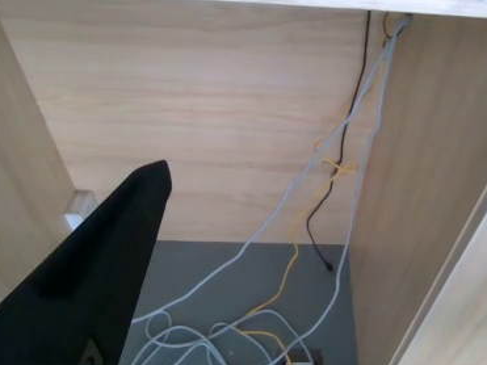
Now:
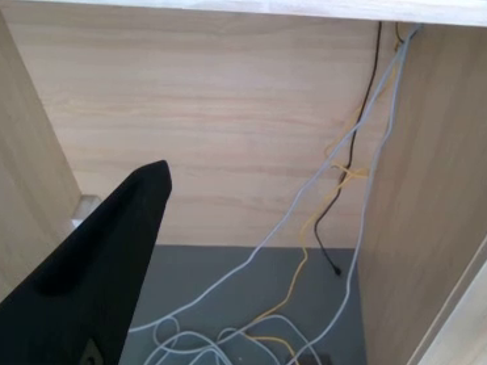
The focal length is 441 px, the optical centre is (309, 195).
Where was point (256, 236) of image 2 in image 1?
[248, 232]
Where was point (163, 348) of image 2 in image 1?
[155, 342]
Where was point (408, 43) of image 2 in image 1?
[396, 40]
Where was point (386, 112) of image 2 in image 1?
[376, 108]
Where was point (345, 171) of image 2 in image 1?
[336, 167]
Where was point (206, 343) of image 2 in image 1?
[198, 337]
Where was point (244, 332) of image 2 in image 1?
[236, 327]
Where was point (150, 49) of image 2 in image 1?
[141, 44]
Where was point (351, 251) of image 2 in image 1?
[340, 247]
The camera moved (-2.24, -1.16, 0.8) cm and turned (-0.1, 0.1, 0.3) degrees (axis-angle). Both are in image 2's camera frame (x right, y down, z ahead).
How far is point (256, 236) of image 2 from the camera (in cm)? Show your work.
Match in image 1: (248, 232)
Lens distortion: small
Corrected for the turn = (248, 232) rotated by (0.1, -0.1, -0.3) degrees = (247, 232)
Disparity in x = 247 − 256 = -9 px, too small to triangulate
Depth by eye ≈ 121.8 cm
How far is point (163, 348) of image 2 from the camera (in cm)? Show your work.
Match in image 1: (155, 342)
Lens distortion: small
Corrected for the turn = (155, 342) rotated by (0.1, -0.1, -0.3) degrees = (155, 342)
Disparity in x = 155 − 163 = -8 px, too small to triangulate
Depth by eye ≈ 105.5 cm
